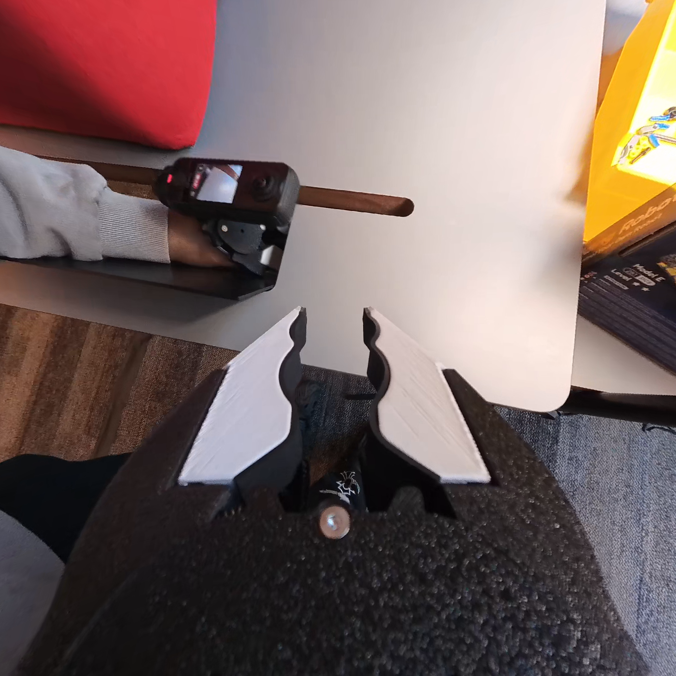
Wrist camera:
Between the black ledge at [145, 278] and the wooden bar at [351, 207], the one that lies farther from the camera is the wooden bar.
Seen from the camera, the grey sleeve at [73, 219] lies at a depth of 241 mm.
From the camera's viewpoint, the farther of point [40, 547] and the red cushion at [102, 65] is the red cushion at [102, 65].
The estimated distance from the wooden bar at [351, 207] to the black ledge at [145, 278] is 201 mm.
